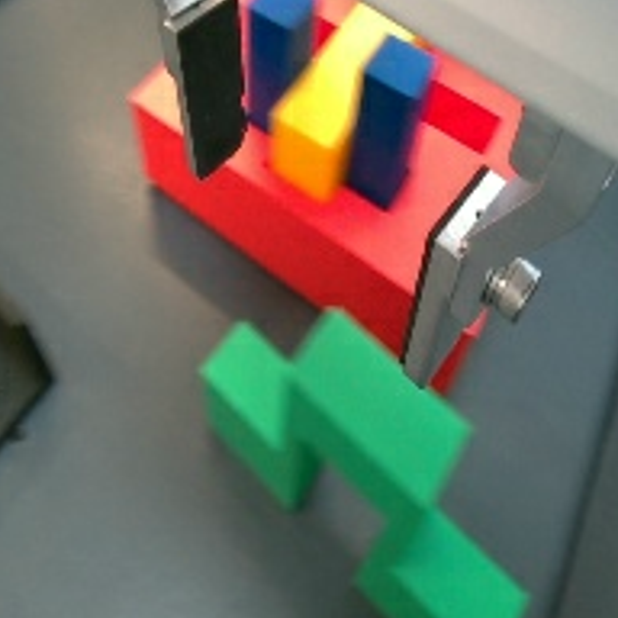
<question>Guess how far pixel (458, 185) is from the lens. Use mm.</question>
<answer>300 mm.</answer>
<question>Guess how far pixel (217, 249) is from the lens. Use mm.</question>
<answer>334 mm.</answer>
<question>Guess how far pixel (400, 104) is from the lens. Use mm.</question>
<answer>249 mm.</answer>
<question>Guess how far pixel (503, 120) is from the lens. Use mm.</question>
<answer>329 mm.</answer>
<question>Guess how far pixel (490, 362) is from the lens. Use mm.</question>
<answer>314 mm.</answer>
